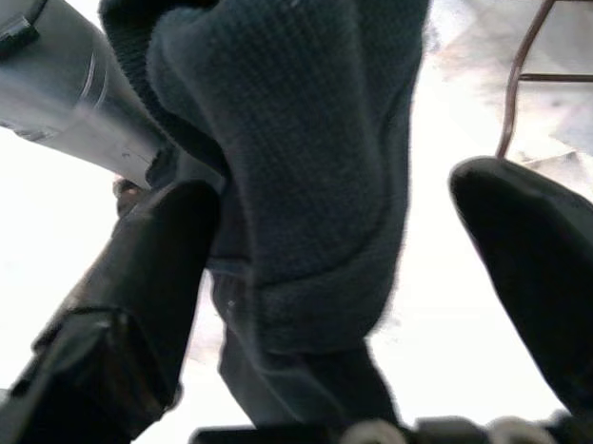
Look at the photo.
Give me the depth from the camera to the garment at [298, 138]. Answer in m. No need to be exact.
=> Roughly 0.07 m
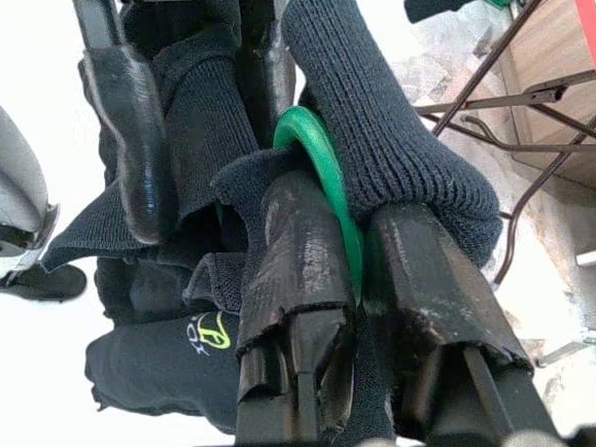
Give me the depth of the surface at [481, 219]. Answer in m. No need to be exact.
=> Roughly 0.07 m
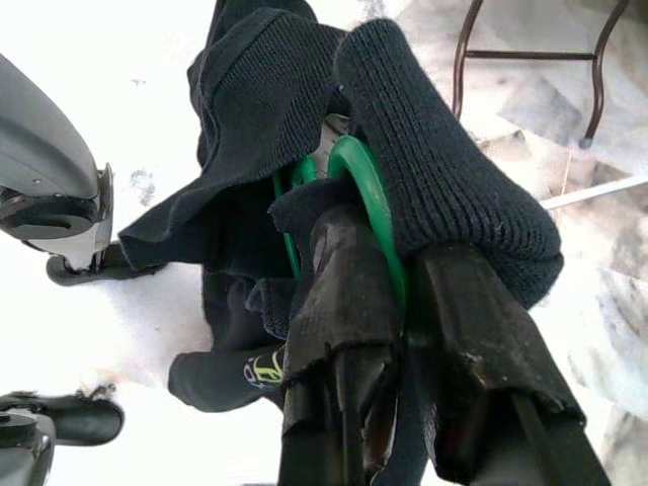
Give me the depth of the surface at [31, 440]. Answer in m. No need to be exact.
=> Roughly 0.37 m
